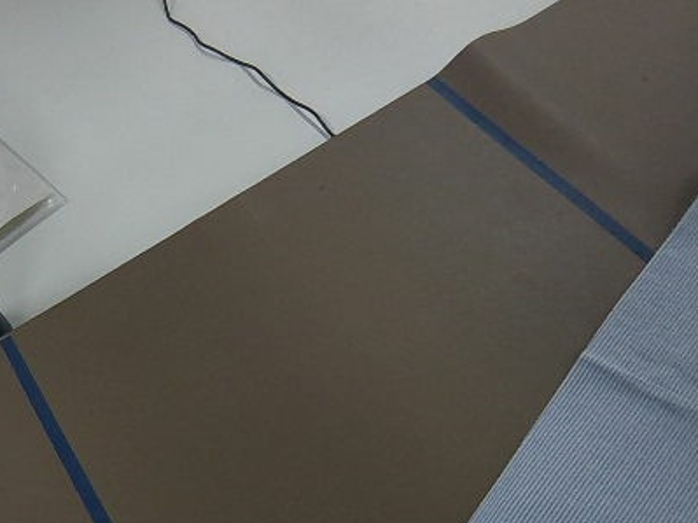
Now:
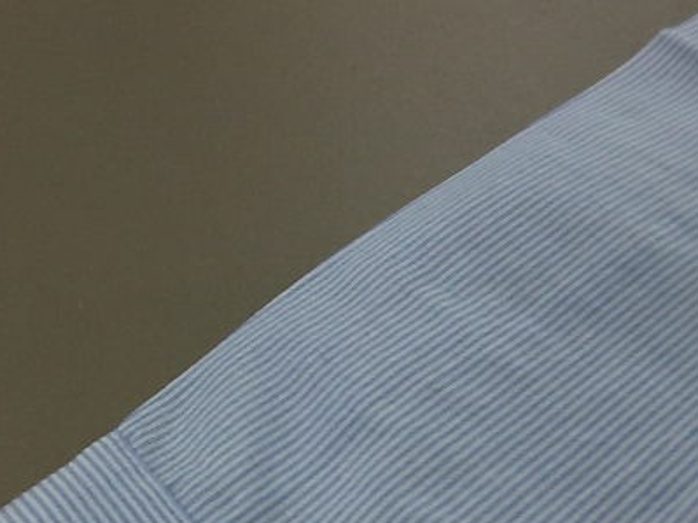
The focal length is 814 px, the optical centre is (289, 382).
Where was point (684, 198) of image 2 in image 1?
[615, 476]
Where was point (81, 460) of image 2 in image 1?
out of view
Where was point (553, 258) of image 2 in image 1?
out of view
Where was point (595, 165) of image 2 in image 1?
[565, 464]
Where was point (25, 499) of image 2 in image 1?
out of view
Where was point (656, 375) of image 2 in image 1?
out of view
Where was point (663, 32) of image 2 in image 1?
[583, 355]
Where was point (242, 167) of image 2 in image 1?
[384, 510]
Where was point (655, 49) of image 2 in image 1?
[581, 369]
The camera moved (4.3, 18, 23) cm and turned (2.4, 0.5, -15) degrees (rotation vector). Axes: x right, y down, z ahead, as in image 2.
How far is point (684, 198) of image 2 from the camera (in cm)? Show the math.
Match in image 1: (615, 476)
Lens distortion: small
Corrected for the turn = (615, 476) rotated by (-2.4, -0.5, 15) degrees = (569, 591)
Parallax in y = 591 - 198 = 393 px
Pixels from centre = 591 - 382 = 209 px
Depth = (focal length * move down - pixels from centre * move ahead) / parallax = (814 * 18 - 209 * 23) / 393 = (14652 - 4807) / 393 = 9845 / 393 = 25.1 cm
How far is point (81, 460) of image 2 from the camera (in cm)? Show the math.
Match in image 1: out of view, so can't triangulate
Depth ~ 20.4 cm
